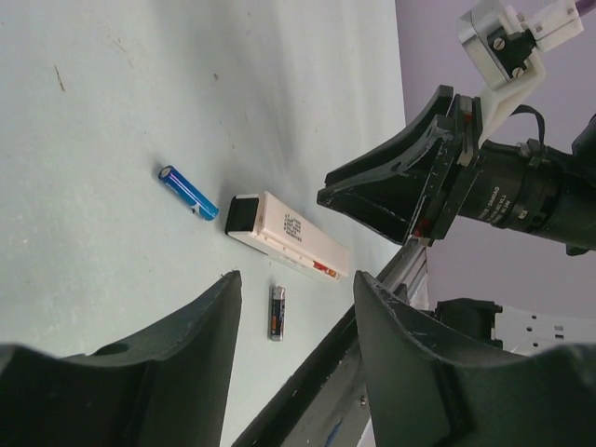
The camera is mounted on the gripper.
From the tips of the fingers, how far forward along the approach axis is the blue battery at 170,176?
roughly 7.0 centimeters
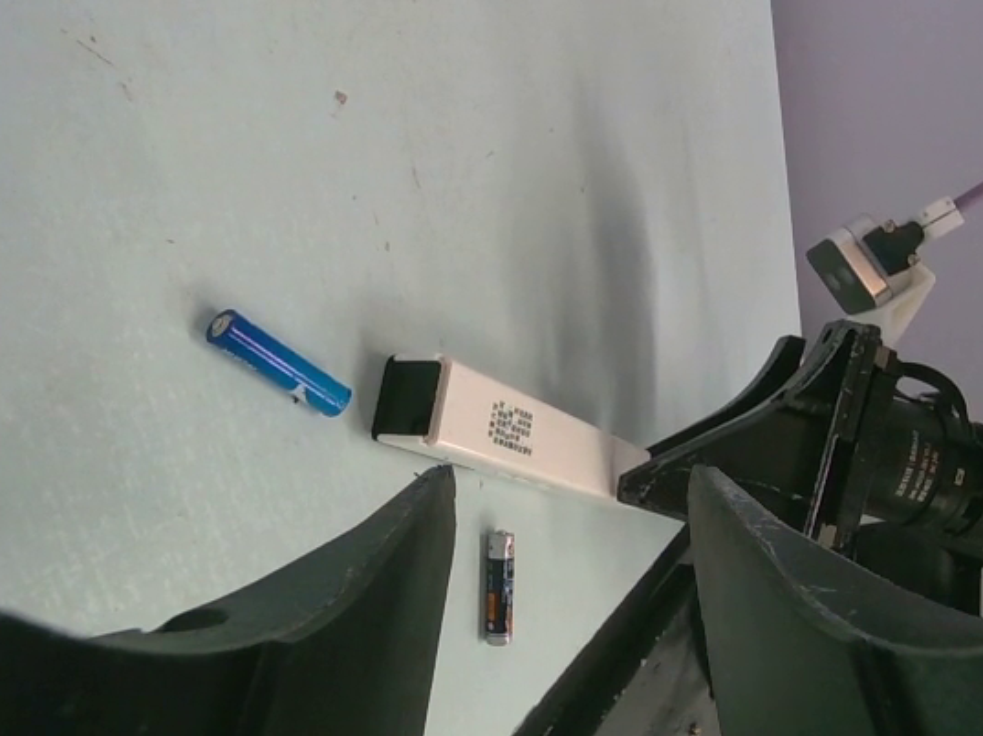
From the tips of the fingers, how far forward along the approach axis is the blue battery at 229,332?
roughly 4.4 centimeters
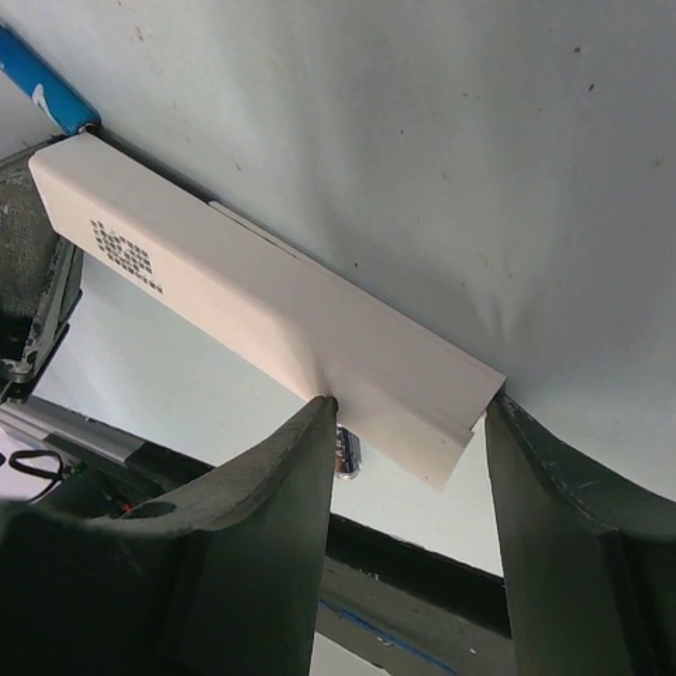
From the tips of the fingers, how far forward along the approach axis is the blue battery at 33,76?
roughly 8.4 centimeters
